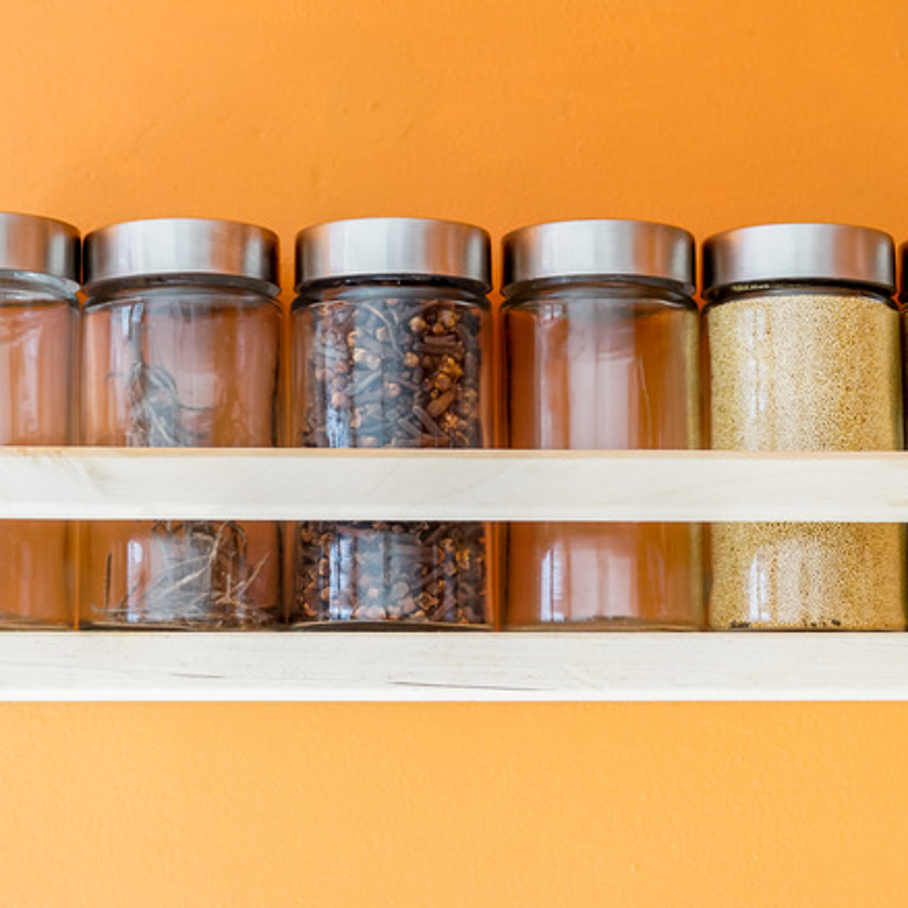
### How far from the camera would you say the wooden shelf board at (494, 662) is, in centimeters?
Maybe 58.9 cm.

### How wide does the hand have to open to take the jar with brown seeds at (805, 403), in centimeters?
Around 4.9 cm, I'd say.

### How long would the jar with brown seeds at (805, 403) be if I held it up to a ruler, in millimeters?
Looks like 103 mm.

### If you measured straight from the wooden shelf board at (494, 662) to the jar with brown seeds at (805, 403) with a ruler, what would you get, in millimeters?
Roughly 106 mm in a straight line.

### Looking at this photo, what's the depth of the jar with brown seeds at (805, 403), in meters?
Roughly 0.619 m.

